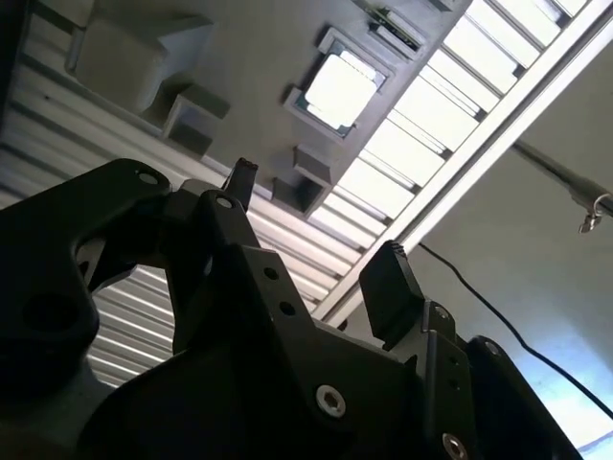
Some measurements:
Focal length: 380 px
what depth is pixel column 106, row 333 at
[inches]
17.1 in
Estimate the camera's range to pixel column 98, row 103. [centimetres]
29.7 cm
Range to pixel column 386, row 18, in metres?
0.242 m
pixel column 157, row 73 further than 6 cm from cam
Yes
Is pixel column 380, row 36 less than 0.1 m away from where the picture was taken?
No
